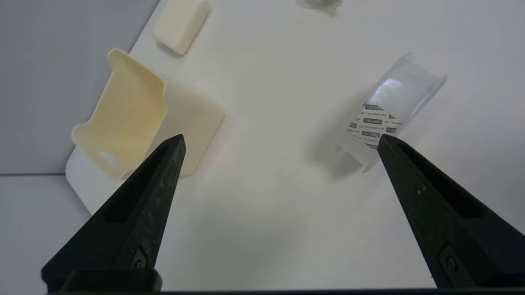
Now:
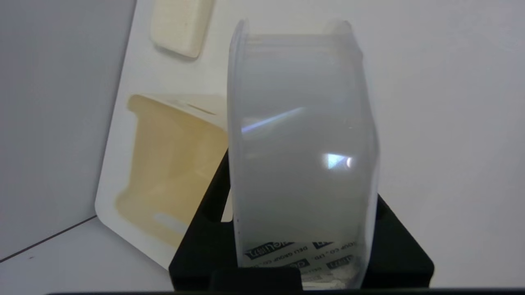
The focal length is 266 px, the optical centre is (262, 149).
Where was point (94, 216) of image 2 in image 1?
[62, 173]
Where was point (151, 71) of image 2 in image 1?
[147, 60]
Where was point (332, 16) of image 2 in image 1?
[285, 42]
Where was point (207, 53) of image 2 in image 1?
[192, 54]
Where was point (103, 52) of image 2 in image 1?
[116, 37]
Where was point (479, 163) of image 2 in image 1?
[373, 174]
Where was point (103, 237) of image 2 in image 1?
[62, 192]
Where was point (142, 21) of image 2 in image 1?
[153, 22]
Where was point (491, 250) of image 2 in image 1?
[374, 257]
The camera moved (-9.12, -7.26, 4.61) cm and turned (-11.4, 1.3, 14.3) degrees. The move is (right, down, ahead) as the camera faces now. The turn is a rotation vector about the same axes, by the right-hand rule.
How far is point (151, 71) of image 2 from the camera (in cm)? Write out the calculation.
In image 1: (147, 60)
Lens distortion: small
With the camera's turn undone = (147, 60) rotated by (11.4, -1.3, -14.3) degrees = (103, 32)
Shift in x = 103 - 151 = -48 px
Pixels from centre = 103 - 262 = -159 px
Depth = (focal length * move right - pixels from centre * move ahead) / shift = (266 * (-9.12) - (-159) * 4.61) / (-48) = (-2425.92 - (-732.99)) / (-48) = -1692.93 / (-48) = 35.3 cm
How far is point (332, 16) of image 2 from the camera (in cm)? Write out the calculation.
In image 1: (285, 42)
Lens distortion: small
With the camera's turn undone = (285, 42) rotated by (11.4, -1.3, -14.3) degrees = (244, -27)
Shift in x = 244 - 332 = -88 px
Pixels from centre = 244 - 262 = -18 px
Depth = (focal length * move right - pixels from centre * move ahead) / shift = (266 * (-9.12) - (-18) * 4.61) / (-88) = (-2425.92 - (-82.98)) / (-88) = -2342.94 / (-88) = 26.6 cm
